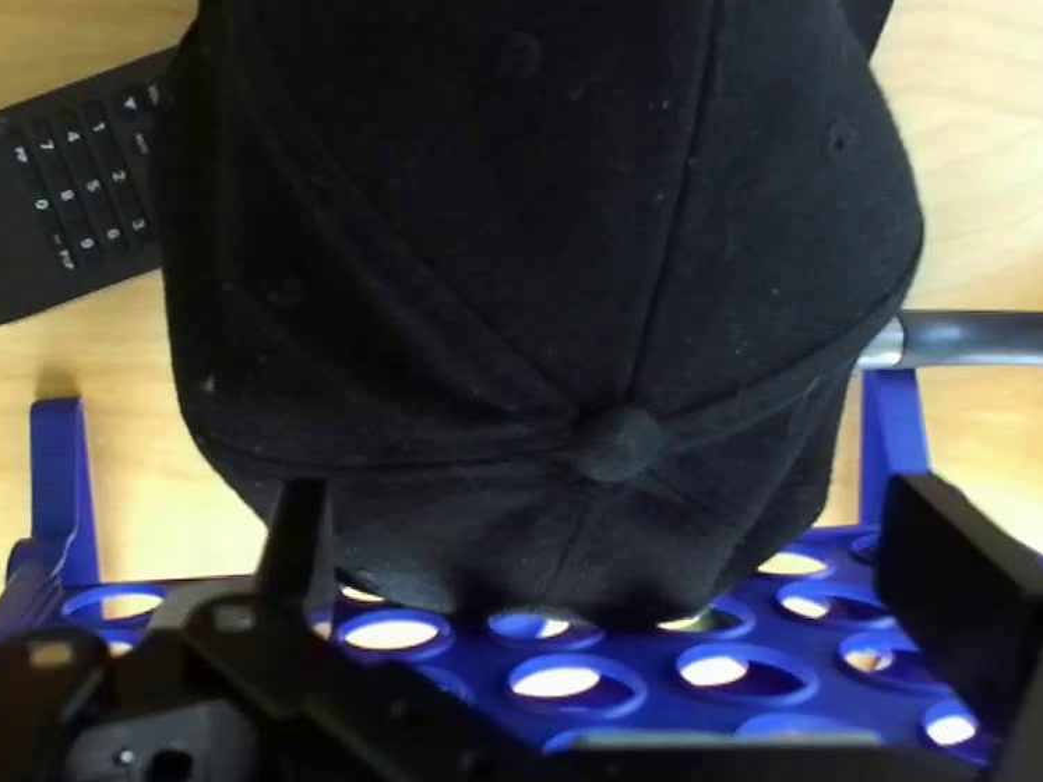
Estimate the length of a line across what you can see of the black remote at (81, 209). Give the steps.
Real span ≈ 5.4 cm
Endpoints: (40, 97), (110, 285)
Span in the image = √((110 − 40)² + (285 − 97)²) = 201 px
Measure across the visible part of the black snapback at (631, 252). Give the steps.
Real span ≈ 16.3 cm
Endpoints: (164, 252), (920, 252)
Span in the image = 920 − 164 = 756 px
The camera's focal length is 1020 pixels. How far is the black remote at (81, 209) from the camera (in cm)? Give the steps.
Distance from the camera = focal length × real span ÷ span in the image = 1020 × 5.4 ÷ 201 = 27.4 cm
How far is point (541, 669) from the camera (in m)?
0.212
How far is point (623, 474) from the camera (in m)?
0.189
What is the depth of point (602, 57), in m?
0.181
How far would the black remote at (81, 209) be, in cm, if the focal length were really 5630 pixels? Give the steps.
Distance from the camera = focal length × real span ÷ span in the image = 5630 × 5.4 ÷ 201 = 151.3 cm
